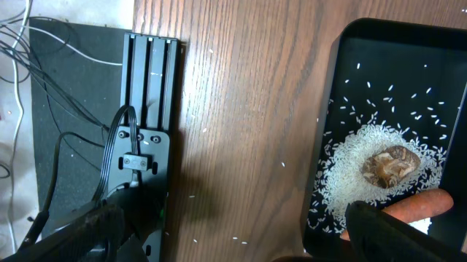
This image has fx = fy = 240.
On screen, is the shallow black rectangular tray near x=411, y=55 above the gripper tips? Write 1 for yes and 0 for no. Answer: 1
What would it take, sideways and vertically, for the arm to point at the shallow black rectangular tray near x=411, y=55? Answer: 204 mm to the right, 32 mm up
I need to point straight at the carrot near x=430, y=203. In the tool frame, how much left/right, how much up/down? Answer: 232 mm to the right, 126 mm down
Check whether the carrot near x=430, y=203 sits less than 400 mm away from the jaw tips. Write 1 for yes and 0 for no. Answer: 1
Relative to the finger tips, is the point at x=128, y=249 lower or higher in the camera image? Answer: lower
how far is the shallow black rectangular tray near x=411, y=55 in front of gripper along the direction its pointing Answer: 213 mm
